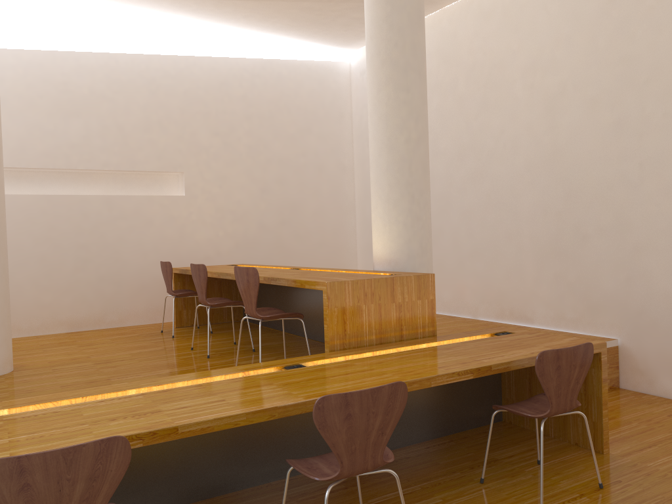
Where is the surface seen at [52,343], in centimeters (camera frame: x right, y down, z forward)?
(-253, 82, 520)

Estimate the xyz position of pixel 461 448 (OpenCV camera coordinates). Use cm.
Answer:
(71, 112, 331)

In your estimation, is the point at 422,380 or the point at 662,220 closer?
the point at 422,380

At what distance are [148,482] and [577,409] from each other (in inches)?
90.6

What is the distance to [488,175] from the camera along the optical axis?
553 cm

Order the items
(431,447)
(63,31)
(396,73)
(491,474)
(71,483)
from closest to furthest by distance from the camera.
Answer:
(71,483), (491,474), (431,447), (396,73), (63,31)

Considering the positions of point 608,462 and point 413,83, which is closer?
point 608,462

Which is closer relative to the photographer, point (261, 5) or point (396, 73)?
point (396, 73)

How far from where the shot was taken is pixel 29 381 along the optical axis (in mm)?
3724

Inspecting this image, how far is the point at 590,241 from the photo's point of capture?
462cm

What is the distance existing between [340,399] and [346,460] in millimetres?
228

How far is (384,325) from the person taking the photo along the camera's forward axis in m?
3.36

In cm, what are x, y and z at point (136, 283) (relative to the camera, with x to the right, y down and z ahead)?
(-212, 33, 619)

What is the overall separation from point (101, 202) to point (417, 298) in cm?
393

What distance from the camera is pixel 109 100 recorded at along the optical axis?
6.05 m

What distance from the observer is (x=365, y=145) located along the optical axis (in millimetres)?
7310

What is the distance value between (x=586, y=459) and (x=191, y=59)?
5.54m

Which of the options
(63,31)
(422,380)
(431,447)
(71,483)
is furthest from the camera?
(63,31)

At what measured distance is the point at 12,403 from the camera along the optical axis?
2322 mm

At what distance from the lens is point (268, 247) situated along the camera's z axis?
6953 millimetres

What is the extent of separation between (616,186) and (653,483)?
237cm

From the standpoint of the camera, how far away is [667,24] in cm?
403

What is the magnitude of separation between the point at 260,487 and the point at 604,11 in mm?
4153
